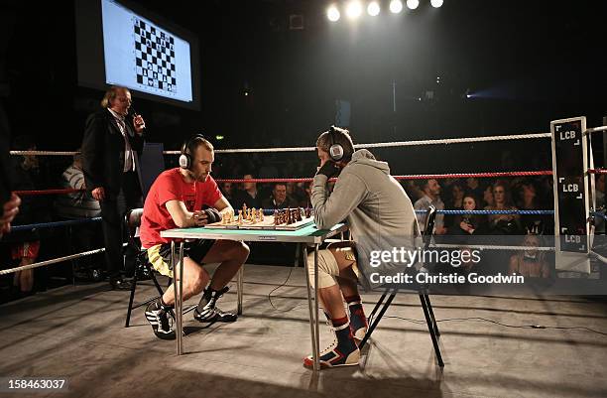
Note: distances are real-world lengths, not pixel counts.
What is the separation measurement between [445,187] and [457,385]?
3201 millimetres

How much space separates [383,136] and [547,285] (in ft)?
17.6

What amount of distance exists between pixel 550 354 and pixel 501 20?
651 cm

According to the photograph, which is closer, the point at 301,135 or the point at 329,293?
the point at 329,293

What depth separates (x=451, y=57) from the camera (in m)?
7.46

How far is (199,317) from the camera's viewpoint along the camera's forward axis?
7.93 ft

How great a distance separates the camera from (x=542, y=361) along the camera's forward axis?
1.82 metres

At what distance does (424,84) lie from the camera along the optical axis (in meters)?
7.90

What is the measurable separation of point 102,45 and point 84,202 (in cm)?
151

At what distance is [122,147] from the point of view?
3096mm

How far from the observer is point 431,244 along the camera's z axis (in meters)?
2.00

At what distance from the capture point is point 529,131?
8227 millimetres

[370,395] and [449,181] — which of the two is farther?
[449,181]

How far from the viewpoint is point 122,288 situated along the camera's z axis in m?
3.17

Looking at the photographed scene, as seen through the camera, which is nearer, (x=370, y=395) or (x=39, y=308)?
(x=370, y=395)

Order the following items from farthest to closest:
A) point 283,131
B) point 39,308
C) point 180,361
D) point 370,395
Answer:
point 283,131 → point 39,308 → point 180,361 → point 370,395

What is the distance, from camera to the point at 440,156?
7.19m

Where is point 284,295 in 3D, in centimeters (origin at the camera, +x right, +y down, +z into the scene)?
(-13, 66, 296)

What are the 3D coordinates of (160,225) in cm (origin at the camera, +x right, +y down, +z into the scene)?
(-73, 14, 219)

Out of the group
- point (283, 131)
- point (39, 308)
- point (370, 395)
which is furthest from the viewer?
point (283, 131)

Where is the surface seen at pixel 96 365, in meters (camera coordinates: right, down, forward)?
(-0.91, 0.73, 1.88)

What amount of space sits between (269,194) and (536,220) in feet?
8.71

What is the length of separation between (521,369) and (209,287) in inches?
61.9
